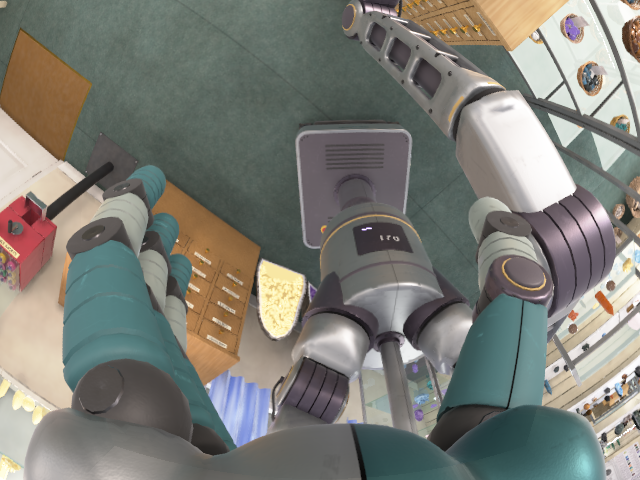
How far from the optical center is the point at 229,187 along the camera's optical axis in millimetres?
1721

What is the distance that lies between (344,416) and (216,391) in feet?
3.618

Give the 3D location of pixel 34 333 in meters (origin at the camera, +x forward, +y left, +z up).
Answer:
(0.889, 1.278, -0.419)

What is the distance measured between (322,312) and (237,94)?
49.43 inches

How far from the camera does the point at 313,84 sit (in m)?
1.409

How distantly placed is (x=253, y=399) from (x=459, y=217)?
1.662 metres

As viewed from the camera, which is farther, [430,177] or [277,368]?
[277,368]

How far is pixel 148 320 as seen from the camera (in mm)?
74

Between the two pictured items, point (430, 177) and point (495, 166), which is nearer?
point (495, 166)

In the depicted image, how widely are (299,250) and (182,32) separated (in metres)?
1.495

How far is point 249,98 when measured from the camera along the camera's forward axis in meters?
1.439

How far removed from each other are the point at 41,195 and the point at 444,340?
6.958 feet

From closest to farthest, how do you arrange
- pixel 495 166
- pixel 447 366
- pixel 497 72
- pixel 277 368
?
1. pixel 495 166
2. pixel 447 366
3. pixel 497 72
4. pixel 277 368

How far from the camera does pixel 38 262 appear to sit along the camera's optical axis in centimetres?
95.6

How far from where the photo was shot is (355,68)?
1.362 metres

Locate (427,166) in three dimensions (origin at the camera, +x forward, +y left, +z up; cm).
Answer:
(166.3, -62.6, 42.8)

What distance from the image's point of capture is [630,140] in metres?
0.700

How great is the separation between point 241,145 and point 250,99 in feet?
0.864

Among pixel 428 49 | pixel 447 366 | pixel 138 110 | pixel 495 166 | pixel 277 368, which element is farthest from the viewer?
pixel 277 368

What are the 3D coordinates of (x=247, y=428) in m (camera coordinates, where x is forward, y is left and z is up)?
(1.282, 0.360, -0.935)

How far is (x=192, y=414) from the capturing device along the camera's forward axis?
8.2cm

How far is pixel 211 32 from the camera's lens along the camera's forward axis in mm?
1225
